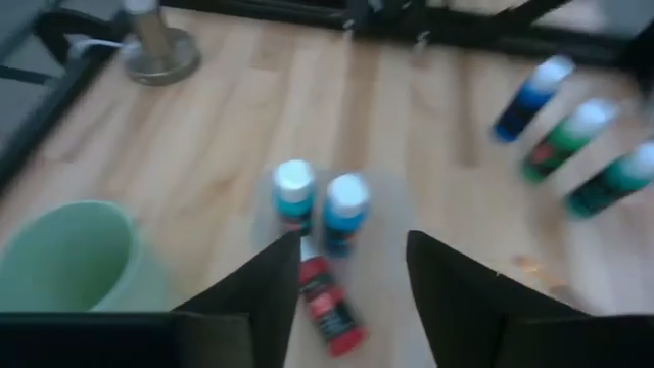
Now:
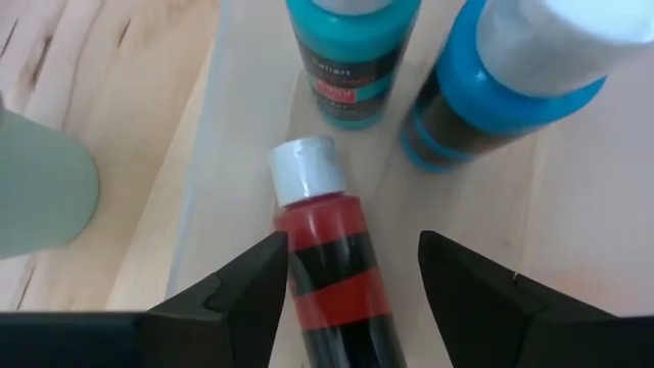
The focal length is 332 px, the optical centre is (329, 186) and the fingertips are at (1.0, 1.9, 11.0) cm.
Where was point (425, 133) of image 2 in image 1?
[329, 238]
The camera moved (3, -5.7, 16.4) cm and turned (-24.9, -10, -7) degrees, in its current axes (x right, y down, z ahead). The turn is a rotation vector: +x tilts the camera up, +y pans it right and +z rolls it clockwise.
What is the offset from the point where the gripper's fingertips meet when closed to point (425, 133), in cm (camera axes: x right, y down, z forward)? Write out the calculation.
Match in image 1: (329, 238)
Lens distortion: small
Corrected for the turn = (329, 238) rotated by (24.9, 10, 7) degrees = (392, 94)
Disparity in y = 94 - 133 = -39 px
Pixels from centre = 94 - 186 = -92 px
Depth = (focal length * move down - pixels from centre * move ahead) / disparity = (332 * (-5.7) - (-92) * 16.4) / (-39) = (-1892.4 - (-1508.8)) / (-39) = -383.6 / (-39) = 9.8 cm
Right of the camera = (x - centre x) * depth / focal length = (425 - 329) * 9.8 / 332 = 2.8 cm
Down from the camera = (y - centre y) * depth / focal length = (133 - 186) * 9.8 / 332 = -1.6 cm
From the fingertips = (right, down, depth) - fingertips = (2.8, -1.6, 9.8) - (1.0, 1.9, 11.0) = (1.8, -3.5, -1.2) cm
Between the fingers? no
